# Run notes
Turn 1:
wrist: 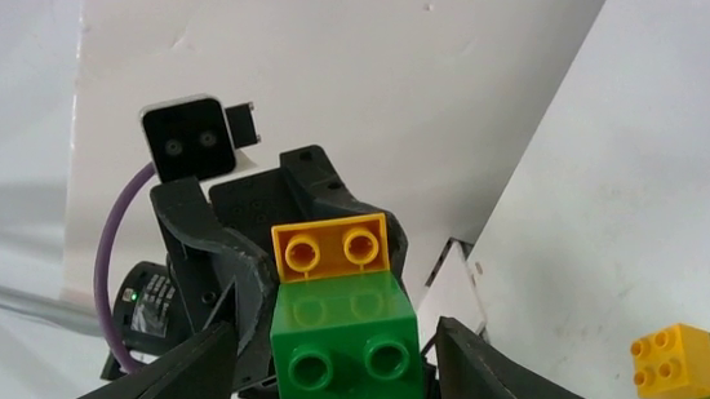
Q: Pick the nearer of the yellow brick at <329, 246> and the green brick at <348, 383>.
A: green brick
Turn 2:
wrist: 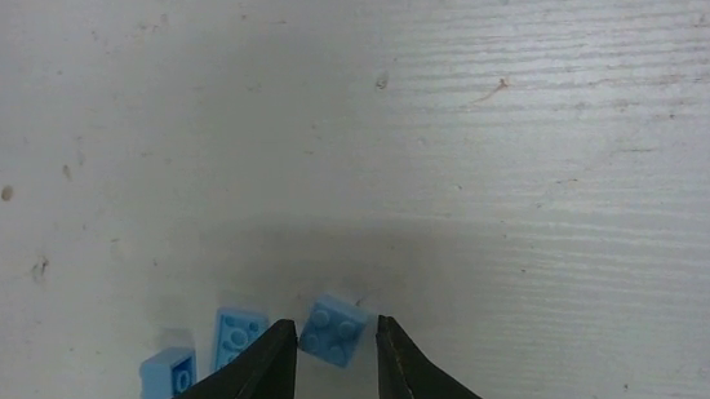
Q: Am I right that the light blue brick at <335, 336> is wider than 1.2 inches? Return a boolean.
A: false
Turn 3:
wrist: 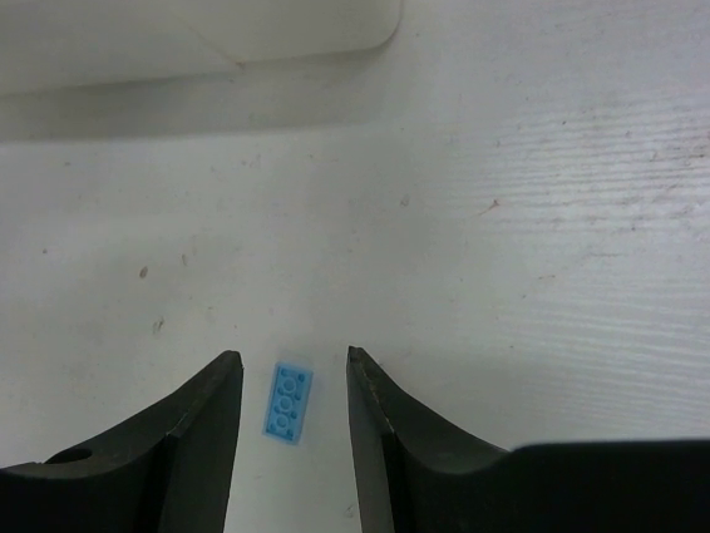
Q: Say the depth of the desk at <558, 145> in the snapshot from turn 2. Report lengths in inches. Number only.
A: 5
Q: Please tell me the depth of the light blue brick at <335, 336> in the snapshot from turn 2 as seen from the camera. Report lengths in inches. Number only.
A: 6
